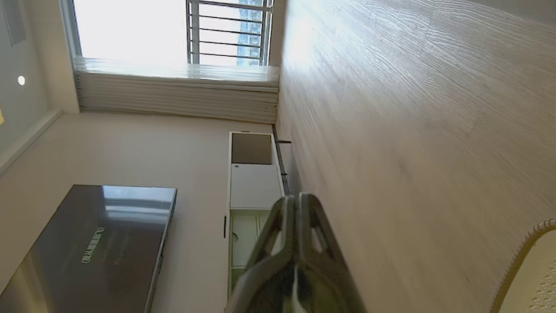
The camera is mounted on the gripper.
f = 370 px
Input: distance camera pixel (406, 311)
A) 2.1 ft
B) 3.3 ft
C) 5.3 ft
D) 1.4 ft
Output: B
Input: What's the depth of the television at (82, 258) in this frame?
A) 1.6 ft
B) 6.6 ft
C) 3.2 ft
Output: B
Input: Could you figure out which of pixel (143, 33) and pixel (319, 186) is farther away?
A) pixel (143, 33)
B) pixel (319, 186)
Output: A
